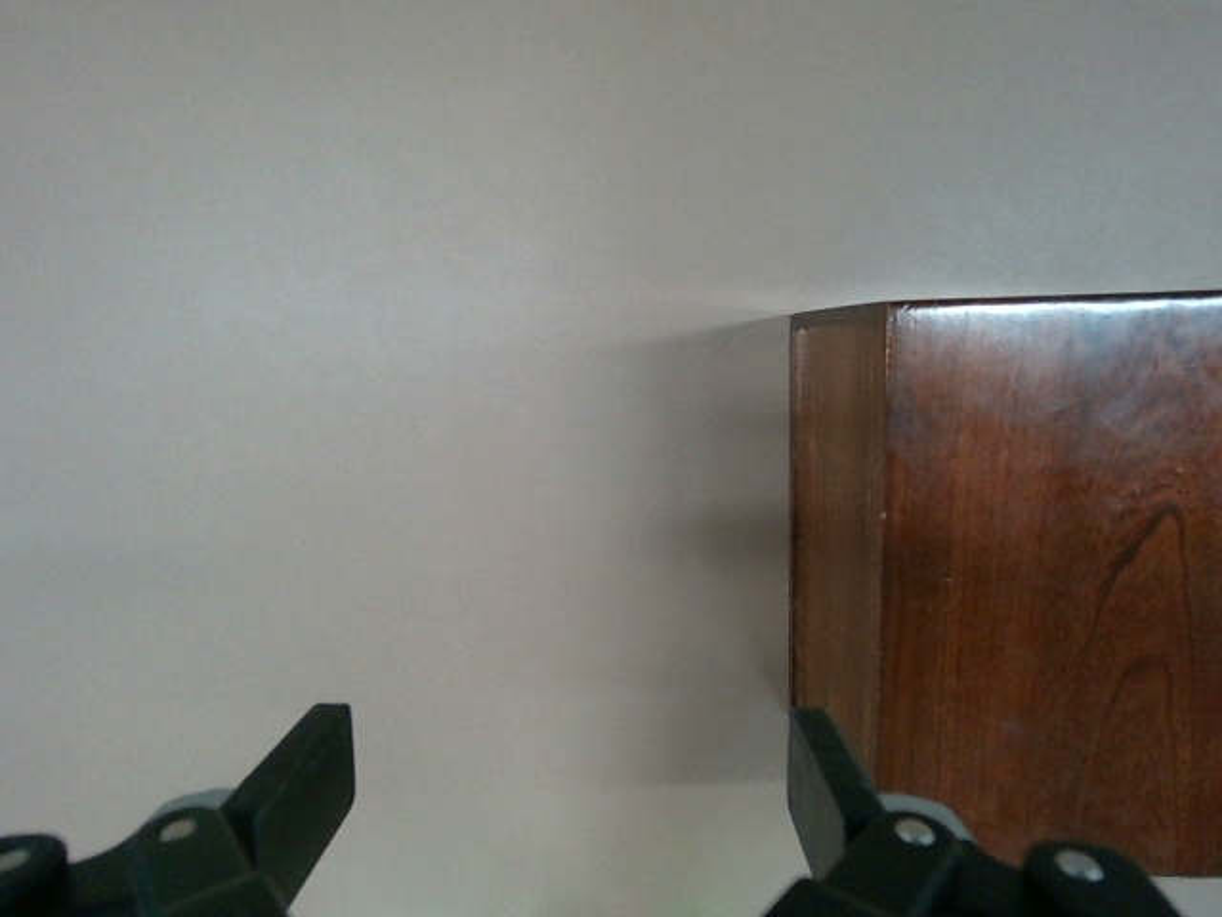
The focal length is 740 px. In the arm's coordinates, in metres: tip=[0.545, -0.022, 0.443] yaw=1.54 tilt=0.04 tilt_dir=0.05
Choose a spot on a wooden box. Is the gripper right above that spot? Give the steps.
Wooden box: pixel (1007, 459)
Going straight down, the gripper lands at: (603, 471)
Gap right in the image ≈ 0.220 m
Gap up in the image ≈ 0.031 m
Image right, in the arm's axes = (cos(yaw), sin(yaw)) = (cos(1.54), sin(1.54)) = (0.031, 1.000)
Image up, in the arm's axes = (-sin(yaw), cos(yaw)) = (-1.000, 0.031)
Move = gap right × image right + gap up × image up = 0.220 × (0.031, 1.000) + 0.031 × (-1.000, 0.031) = (-0.024, 0.221) m
Target = tip + move = (0.545, -0.022) + (-0.024, 0.221) = (0.521, 0.199) m
Distance to move = √((-0.024)² + 0.221²) = 0.222 m
Lined up (within 0.02 m)? 0.222 ≥ 0.02, so no
